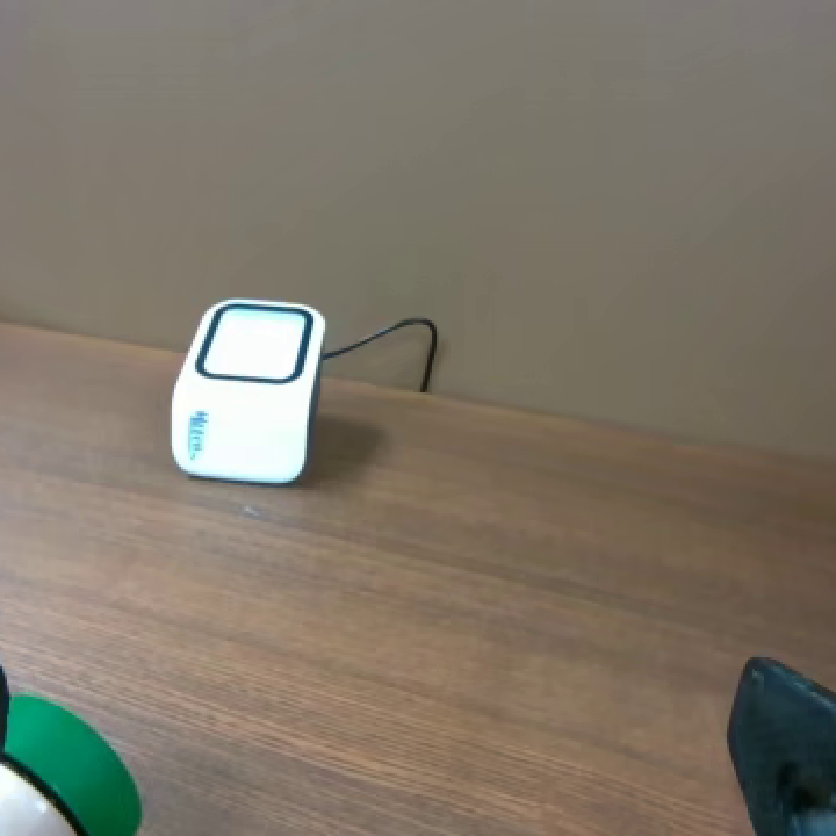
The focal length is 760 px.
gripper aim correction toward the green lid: 9.5 centimeters to the left, 11.7 centimeters down
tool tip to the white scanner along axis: 36.7 centimeters
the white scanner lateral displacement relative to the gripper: 8.1 centimeters to the left
